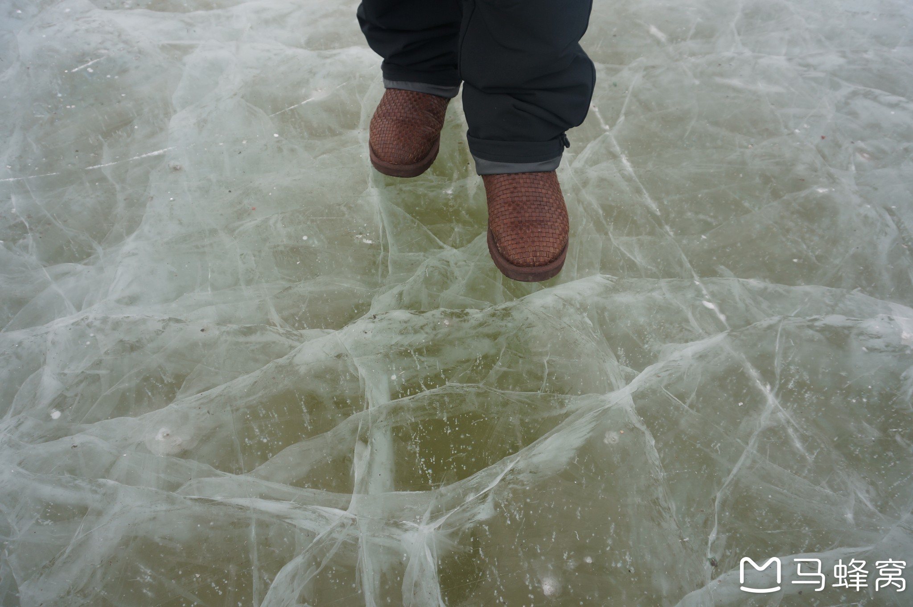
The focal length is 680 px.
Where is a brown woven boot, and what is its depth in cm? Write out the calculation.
Pixel: (527, 225)
Opposite edges: (519, 172), (535, 281)
Apparent size = √((535 - 519)² + (281 - 172)²) = 110 px
Real size ≈ 14.5 cm
Distance from the camera = focal length · real size / apparent size = 680 · 14.5 / 110 = 89.6 cm
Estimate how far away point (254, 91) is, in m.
1.14
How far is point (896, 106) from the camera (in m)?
1.10
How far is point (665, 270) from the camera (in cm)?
91.9
